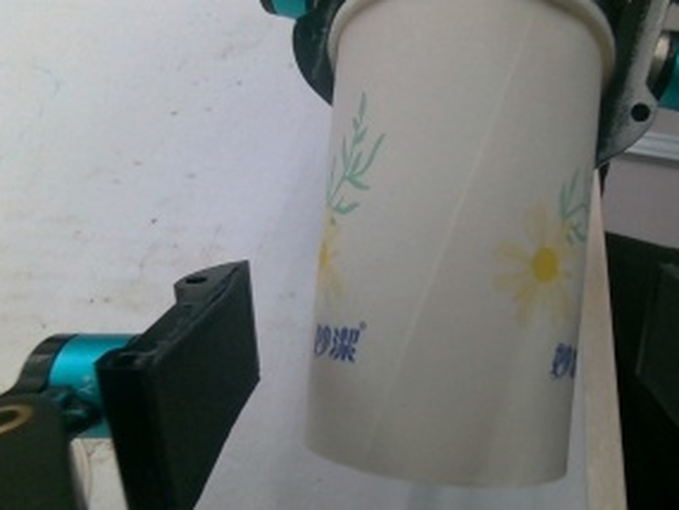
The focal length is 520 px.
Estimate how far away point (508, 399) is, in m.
0.092
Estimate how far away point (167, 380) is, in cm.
7.2
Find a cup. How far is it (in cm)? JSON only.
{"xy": [470, 77], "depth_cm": 8.8}
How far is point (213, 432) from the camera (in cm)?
8.7
